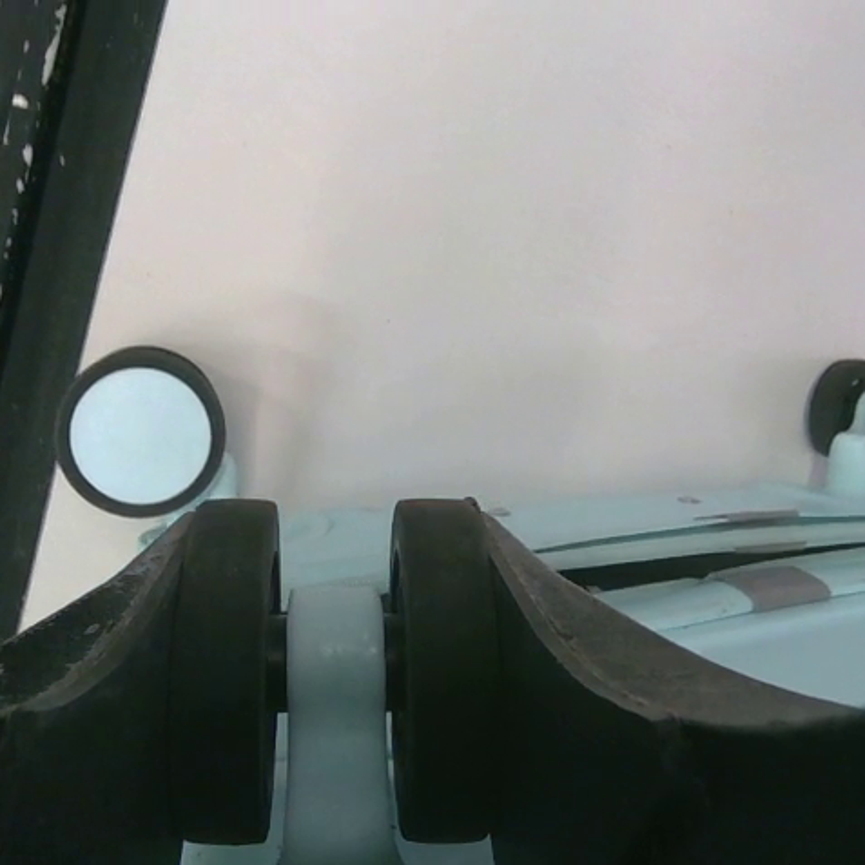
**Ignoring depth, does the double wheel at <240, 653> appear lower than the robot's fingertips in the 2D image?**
Yes.

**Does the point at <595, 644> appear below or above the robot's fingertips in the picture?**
The point at <595, 644> appears below the robot's fingertips in the picture.

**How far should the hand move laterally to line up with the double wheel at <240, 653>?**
About 1.2 centimeters to the left.

